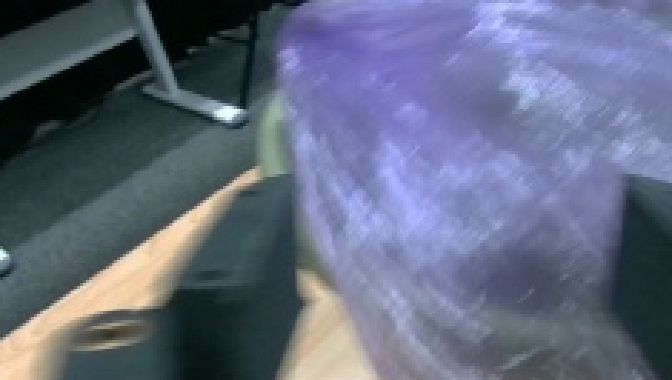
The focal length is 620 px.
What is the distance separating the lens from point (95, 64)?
2217 mm

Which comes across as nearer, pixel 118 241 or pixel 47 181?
pixel 118 241

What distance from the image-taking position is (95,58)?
220.7cm

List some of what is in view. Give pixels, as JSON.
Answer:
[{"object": "bag", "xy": [604, 58]}]

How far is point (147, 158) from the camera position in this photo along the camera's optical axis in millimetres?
1924

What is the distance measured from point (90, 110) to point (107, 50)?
0.29 m

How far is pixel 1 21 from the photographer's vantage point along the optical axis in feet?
6.32

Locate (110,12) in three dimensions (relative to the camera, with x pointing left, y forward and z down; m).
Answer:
(0.686, 2.026, -0.544)

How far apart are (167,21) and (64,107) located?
1.515 feet

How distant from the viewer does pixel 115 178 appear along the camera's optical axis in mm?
1866

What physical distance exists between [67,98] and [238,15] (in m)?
0.72

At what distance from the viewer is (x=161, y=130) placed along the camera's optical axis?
2060 millimetres

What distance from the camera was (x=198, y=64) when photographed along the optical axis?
7.870 ft

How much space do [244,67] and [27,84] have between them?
69.7 cm

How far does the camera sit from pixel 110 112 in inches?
87.53

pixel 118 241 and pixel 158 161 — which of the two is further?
pixel 158 161

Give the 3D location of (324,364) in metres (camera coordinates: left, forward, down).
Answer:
(0.006, 0.366, 0.103)
